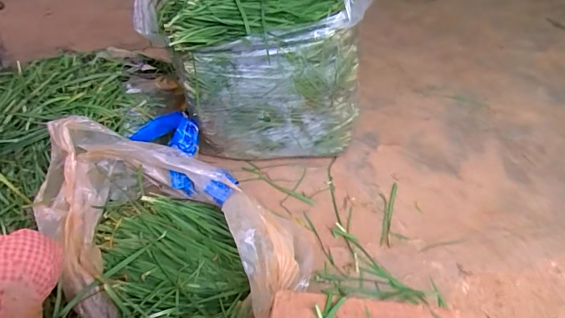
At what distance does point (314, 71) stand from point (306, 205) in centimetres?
37.9

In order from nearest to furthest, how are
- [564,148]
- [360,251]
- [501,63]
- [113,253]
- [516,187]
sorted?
[113,253], [360,251], [516,187], [564,148], [501,63]

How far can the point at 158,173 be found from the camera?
897 mm

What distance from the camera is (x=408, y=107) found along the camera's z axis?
1384mm

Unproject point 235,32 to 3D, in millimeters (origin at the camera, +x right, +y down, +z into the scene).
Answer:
(-106, -287, 790)

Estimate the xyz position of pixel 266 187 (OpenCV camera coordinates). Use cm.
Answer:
(-4.7, 8.3, 105.9)

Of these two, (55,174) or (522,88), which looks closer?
(55,174)

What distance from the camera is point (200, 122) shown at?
0.999 meters

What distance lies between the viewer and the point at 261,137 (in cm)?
100.8

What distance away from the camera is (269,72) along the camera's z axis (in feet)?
2.795

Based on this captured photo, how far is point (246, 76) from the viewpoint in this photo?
858 mm

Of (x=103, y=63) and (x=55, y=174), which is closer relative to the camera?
(x=55, y=174)

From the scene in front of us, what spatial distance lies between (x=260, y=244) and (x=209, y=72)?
0.423 m

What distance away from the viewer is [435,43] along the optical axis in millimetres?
1758

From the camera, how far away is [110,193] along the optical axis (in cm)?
86.3

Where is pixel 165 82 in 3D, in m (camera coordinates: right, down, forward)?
(-0.377, -0.247, 1.133)

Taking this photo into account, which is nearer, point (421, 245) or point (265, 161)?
point (421, 245)

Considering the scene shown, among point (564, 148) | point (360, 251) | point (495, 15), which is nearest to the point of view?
point (360, 251)

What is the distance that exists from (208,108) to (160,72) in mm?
307

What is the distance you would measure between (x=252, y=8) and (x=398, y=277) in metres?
0.716

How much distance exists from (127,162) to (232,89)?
329mm

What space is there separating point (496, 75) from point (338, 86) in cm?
102.5

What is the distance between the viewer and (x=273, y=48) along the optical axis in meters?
0.807
